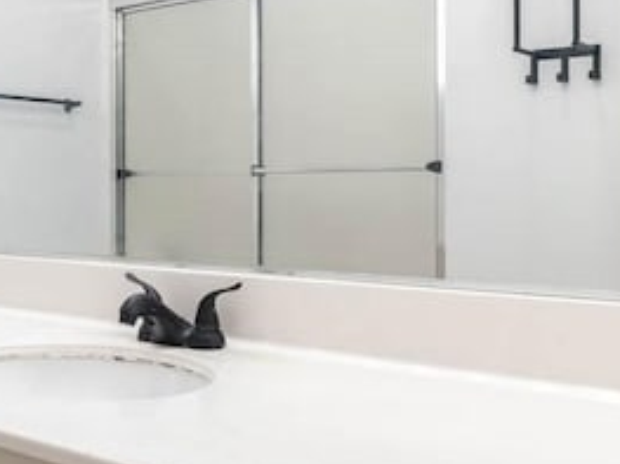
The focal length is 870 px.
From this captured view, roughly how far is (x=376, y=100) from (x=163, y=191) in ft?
1.55

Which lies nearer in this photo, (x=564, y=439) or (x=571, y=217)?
(x=564, y=439)

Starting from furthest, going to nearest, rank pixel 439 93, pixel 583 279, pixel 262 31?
pixel 262 31
pixel 439 93
pixel 583 279

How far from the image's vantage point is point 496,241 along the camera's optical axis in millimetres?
1279

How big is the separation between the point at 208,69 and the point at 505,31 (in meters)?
0.65

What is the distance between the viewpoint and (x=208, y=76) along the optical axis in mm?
1757

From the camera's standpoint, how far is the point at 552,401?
105 cm

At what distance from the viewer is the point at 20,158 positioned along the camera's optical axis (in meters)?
1.88

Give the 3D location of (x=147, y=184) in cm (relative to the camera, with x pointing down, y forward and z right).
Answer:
(-10, 174, -33)

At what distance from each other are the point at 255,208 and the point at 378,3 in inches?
16.5

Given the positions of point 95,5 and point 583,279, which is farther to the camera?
point 95,5

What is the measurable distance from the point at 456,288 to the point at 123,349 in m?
0.48

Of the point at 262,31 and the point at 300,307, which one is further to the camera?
the point at 262,31

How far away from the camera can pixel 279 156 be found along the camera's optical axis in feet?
5.36

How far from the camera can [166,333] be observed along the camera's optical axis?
1288mm

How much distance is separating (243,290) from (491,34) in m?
0.53

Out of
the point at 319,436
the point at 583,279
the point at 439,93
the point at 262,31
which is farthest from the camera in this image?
the point at 262,31

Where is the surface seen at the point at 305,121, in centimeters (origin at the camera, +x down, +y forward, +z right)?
(-21, 162, -1)

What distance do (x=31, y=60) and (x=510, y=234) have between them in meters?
1.18

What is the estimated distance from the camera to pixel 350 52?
1.57 meters

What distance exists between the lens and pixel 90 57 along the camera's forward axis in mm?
1848

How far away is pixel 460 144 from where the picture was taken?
1362 millimetres

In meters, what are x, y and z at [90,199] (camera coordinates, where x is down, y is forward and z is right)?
(-0.07, 1.77, -0.46)
